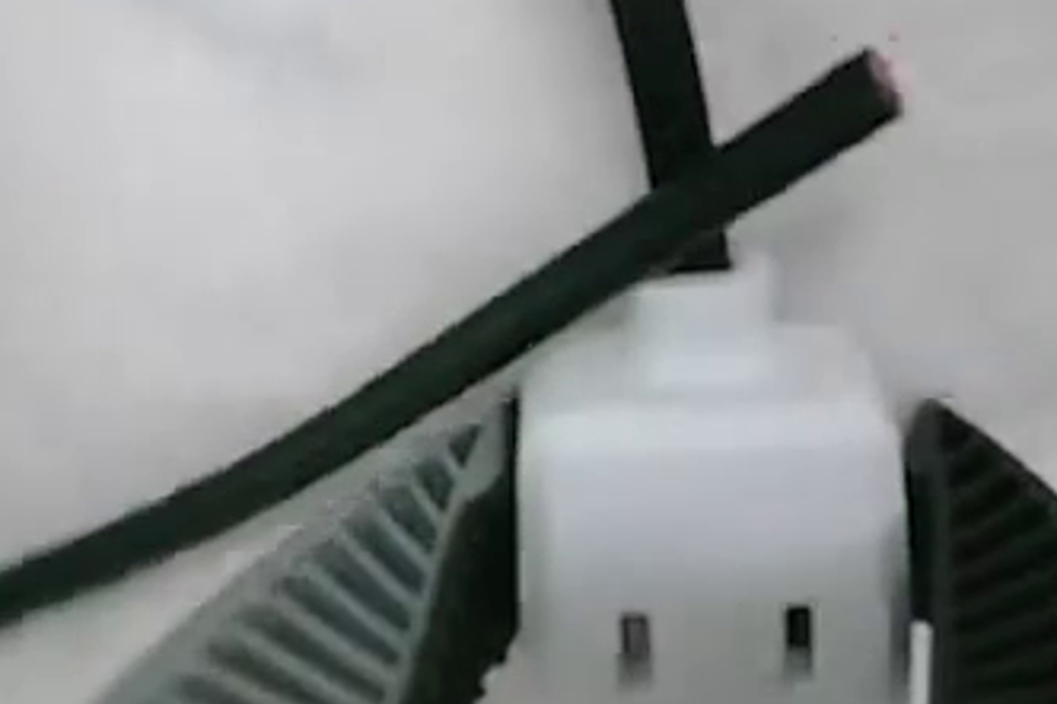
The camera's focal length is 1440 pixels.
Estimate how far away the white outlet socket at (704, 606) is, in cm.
11.3
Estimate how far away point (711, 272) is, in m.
0.114
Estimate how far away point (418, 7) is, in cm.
12.1
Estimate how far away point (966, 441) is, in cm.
12.2
